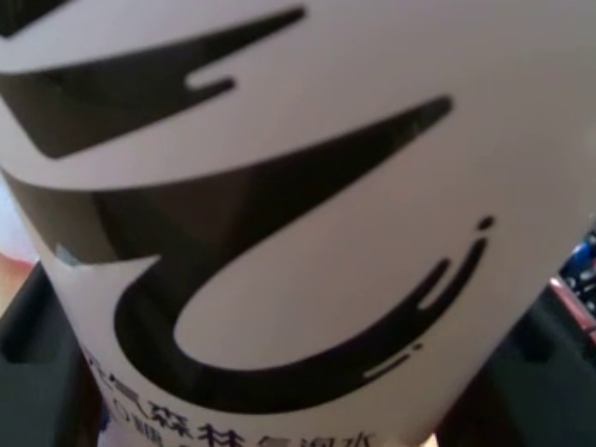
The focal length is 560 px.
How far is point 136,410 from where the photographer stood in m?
0.074

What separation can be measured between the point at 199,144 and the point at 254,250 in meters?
0.012

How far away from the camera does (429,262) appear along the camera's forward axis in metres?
0.056

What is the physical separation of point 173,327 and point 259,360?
10 millimetres

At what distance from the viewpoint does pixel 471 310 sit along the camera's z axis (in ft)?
0.208

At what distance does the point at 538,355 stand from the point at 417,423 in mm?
23

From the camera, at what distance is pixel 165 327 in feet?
0.198

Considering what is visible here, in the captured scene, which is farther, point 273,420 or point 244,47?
point 273,420

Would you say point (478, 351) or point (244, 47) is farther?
point (478, 351)

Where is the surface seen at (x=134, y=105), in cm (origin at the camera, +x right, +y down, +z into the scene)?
(-1.3, -1.0, 4.4)

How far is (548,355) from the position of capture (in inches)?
3.48

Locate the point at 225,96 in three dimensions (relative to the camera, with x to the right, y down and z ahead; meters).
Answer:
(-0.006, -0.010, 0.043)

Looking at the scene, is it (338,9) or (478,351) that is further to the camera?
(478,351)

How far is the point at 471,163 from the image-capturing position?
0.049 meters

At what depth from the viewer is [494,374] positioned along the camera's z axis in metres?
0.084

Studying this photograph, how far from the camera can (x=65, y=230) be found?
5.5 cm

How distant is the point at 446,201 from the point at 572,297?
74.97 inches

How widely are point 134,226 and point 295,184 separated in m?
0.016

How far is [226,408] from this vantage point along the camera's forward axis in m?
0.068

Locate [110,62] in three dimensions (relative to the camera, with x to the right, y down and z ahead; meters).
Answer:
(-0.015, -0.013, 0.042)
